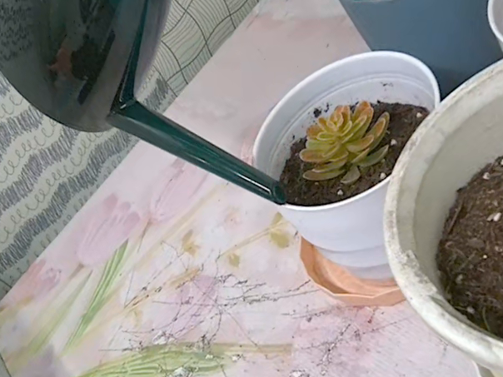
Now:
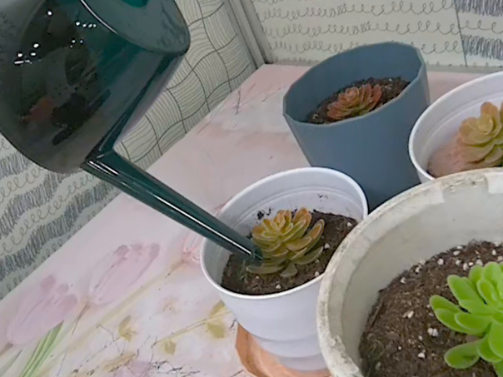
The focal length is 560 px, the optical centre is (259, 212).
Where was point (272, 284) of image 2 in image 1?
[333, 190]
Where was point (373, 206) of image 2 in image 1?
[447, 91]
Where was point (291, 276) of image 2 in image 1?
[354, 181]
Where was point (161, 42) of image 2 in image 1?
moved
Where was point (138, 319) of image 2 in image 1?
[200, 233]
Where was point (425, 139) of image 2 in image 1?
out of view
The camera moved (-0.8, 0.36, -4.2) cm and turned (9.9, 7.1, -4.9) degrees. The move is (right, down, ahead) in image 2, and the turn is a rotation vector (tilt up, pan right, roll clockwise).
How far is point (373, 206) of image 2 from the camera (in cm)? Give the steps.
Match in image 1: (447, 91)
Lens distortion: small, but non-square pixels can throw off triangulation
Estimated depth: about 53.3 cm
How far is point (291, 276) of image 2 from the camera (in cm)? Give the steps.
Match in image 1: (354, 181)
Lens distortion: small
With the camera's turn undone = (354, 181) rotated by (-9.9, -7.1, 4.9) degrees = (282, 283)
Parallax in x = 282 - 291 = -9 px, too small to triangulate
Estimated depth: about 40.6 cm
